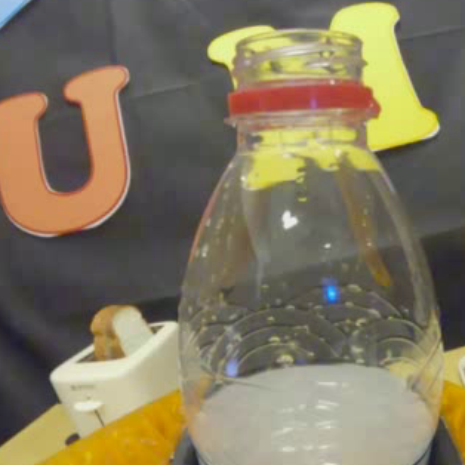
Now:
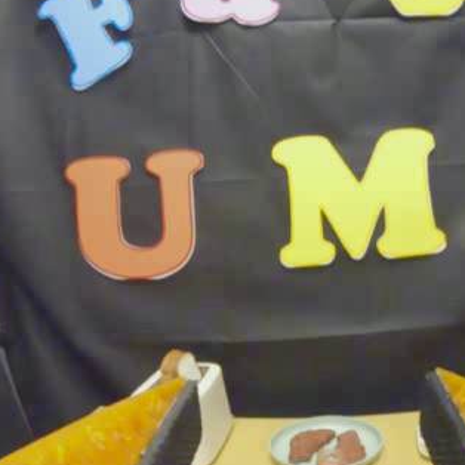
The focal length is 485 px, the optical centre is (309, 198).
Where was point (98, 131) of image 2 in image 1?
[11, 71]
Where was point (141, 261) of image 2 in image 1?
[72, 207]
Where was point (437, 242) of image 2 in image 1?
[428, 124]
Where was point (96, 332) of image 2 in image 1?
[33, 306]
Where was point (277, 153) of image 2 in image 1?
[214, 51]
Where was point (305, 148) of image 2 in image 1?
[246, 39]
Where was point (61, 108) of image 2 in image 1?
out of view
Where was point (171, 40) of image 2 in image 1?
out of view
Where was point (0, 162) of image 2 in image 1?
out of view
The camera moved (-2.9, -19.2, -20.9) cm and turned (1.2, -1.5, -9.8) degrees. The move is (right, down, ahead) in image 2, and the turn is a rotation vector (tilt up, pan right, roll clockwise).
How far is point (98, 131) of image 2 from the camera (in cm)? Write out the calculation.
In image 1: (11, 71)
Lens distortion: too large to triangulate
Depth by eye ≈ 102.8 cm
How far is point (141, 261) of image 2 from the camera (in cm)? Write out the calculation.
In image 1: (72, 207)
Lens distortion: too large to triangulate
Depth by eye ≈ 99.4 cm
